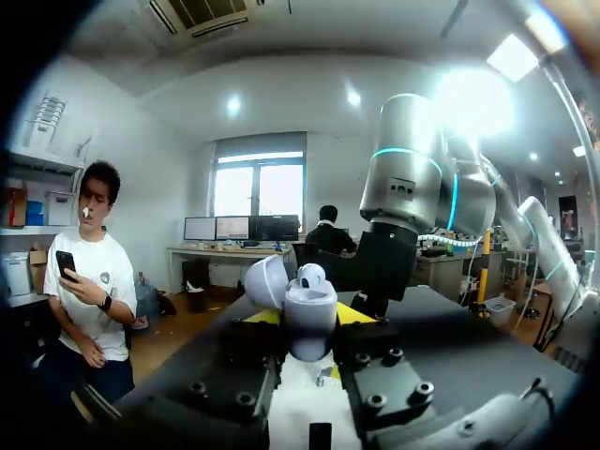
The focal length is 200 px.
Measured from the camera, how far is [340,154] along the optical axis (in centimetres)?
291.5

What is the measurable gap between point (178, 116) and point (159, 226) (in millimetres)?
1608

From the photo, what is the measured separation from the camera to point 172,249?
2.248 m

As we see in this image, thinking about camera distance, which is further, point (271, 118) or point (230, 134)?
point (230, 134)

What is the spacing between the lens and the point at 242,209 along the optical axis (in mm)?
3082

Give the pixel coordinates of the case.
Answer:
(309, 337)

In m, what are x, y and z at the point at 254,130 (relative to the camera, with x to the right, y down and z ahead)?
(-0.865, -1.571, 2.783)

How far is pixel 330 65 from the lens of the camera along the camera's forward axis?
5.076ft

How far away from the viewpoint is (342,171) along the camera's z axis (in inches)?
114.56

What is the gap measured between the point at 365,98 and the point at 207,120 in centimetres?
224.1

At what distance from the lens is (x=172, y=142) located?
2.292 m

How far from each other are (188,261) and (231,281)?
2.465ft

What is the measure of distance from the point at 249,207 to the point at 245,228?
1.856ft

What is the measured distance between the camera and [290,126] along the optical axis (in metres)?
2.727

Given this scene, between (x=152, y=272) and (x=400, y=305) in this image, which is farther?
(x=152, y=272)

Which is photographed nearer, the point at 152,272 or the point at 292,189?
the point at 152,272

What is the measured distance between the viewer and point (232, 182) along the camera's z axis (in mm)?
3116

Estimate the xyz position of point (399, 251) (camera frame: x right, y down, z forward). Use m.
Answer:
(0.094, 0.023, 0.189)
